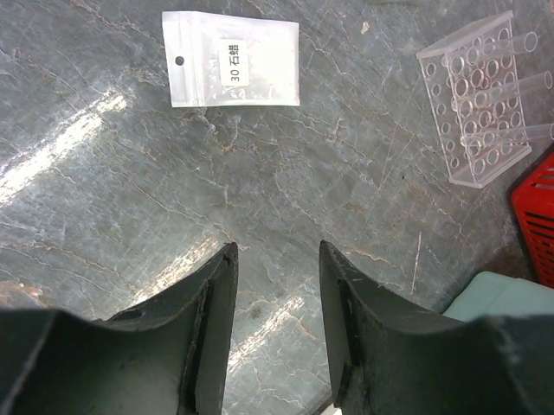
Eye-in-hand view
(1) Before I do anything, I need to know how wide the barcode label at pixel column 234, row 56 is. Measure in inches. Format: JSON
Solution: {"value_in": 0.7}
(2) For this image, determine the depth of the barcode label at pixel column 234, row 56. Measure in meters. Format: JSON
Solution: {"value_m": 0.231}
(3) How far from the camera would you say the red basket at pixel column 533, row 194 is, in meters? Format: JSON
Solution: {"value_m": 0.354}
